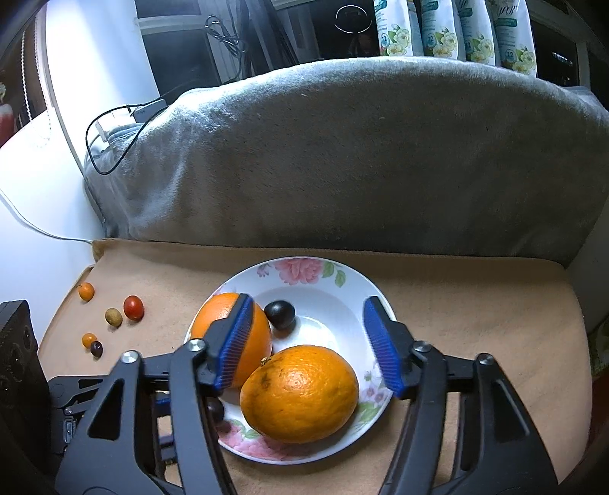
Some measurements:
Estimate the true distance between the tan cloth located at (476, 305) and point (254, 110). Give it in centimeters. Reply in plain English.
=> The straight-line distance between the tan cloth located at (476, 305) and point (254, 110) is 24.6 centimeters.
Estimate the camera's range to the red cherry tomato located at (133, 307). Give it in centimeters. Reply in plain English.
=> The red cherry tomato located at (133, 307) appears at a camera distance of 23.5 centimeters.
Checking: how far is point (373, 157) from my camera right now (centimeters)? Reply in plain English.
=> Measured from the camera, point (373, 157) is 16.0 centimeters away.
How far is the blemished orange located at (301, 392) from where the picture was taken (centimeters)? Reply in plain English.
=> The estimated depth of the blemished orange located at (301, 392) from the camera is 9.8 centimeters.
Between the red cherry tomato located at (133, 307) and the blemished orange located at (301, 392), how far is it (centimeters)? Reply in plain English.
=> The actual distance between the blemished orange located at (301, 392) and the red cherry tomato located at (133, 307) is close to 26.2 centimeters.
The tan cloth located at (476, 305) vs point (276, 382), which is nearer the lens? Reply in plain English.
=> Between the tan cloth located at (476, 305) and point (276, 382), the one closer to the camera is point (276, 382).
